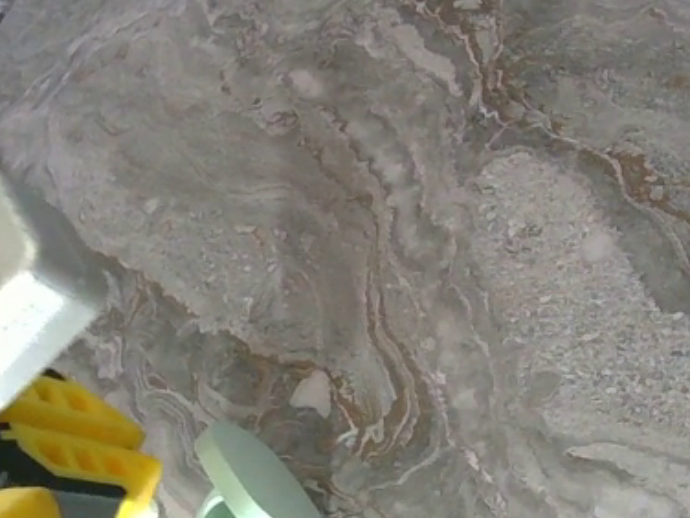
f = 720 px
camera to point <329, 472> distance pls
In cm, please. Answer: I'd say 27.7 centimeters.
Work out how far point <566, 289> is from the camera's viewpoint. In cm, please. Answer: Somewhere near 25.6 centimeters.
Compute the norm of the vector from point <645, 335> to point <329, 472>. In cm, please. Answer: Roughly 12.8 centimeters in a straight line.
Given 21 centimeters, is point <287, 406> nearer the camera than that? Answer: No.
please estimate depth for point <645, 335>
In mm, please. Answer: About 232 millimeters from the camera.
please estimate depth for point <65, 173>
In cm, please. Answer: It's 49.4 centimeters away.
